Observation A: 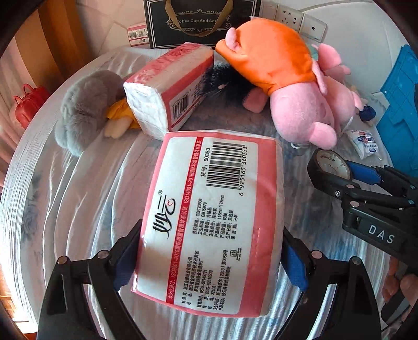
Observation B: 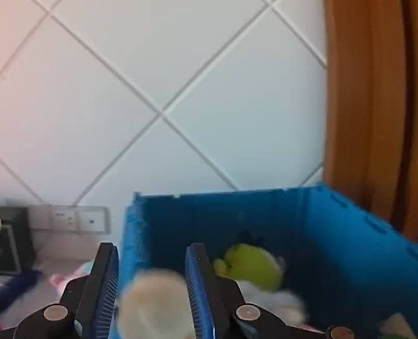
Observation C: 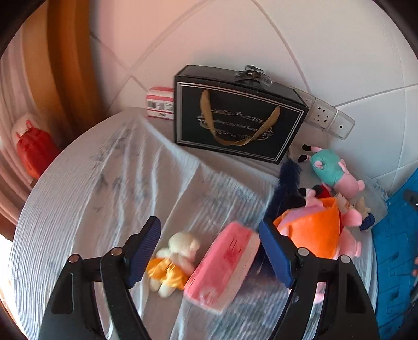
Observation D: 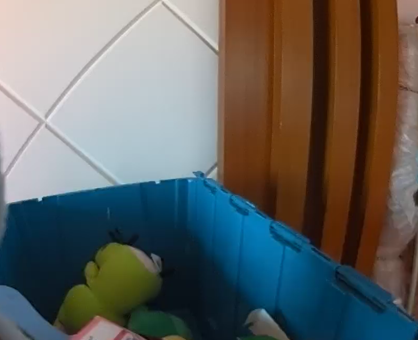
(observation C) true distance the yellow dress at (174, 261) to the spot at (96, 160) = 310 millimeters
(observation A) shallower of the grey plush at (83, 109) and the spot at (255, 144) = the spot at (255, 144)
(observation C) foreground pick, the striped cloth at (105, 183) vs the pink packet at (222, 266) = the pink packet
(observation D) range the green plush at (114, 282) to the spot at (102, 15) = 625 millimeters
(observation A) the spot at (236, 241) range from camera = 79 millimeters
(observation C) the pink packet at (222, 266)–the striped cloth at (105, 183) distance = 288 millimeters
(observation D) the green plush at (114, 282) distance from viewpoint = 509 millimeters
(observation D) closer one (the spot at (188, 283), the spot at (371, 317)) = the spot at (371, 317)
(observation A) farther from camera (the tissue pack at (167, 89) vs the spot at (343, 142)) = the spot at (343, 142)
